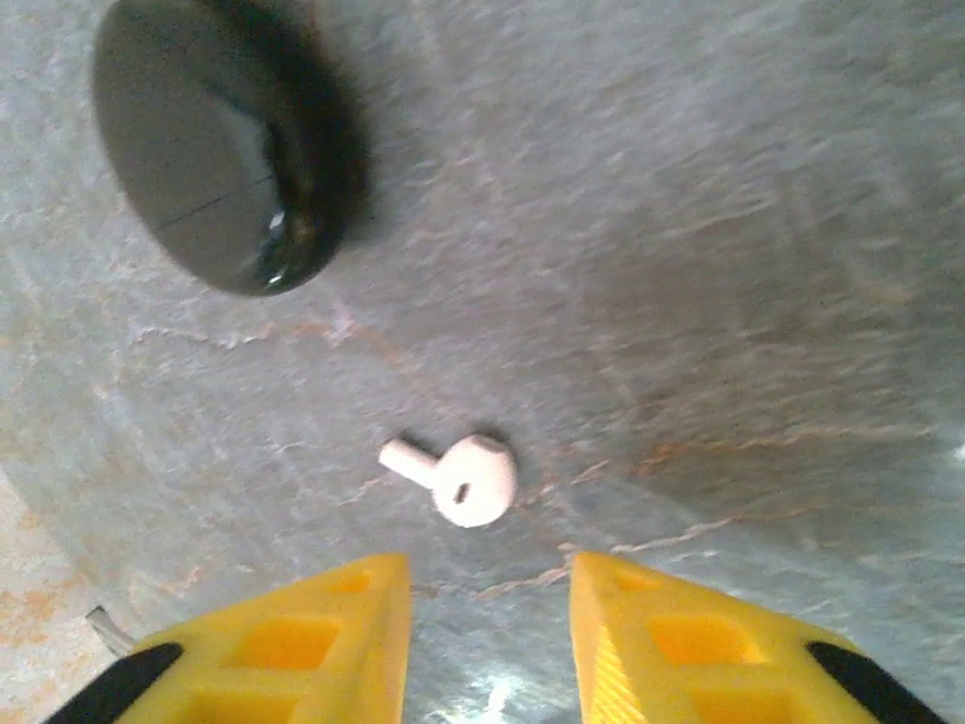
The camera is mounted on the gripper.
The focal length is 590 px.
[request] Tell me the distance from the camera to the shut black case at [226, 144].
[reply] 0.086 meters.
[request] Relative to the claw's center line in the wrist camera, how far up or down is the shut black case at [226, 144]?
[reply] Up by 0.063 meters.
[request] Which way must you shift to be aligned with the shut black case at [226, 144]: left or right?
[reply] Left.
